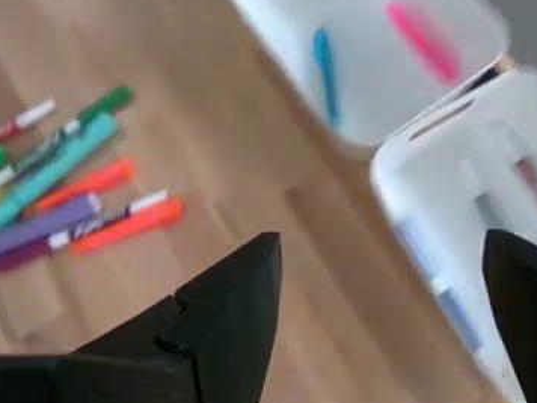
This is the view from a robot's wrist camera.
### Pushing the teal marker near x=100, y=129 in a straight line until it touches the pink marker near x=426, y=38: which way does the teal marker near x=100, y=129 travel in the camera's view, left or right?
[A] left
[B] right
B

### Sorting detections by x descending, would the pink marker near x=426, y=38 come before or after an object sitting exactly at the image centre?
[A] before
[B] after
A

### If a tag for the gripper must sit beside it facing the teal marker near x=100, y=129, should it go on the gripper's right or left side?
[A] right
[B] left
B

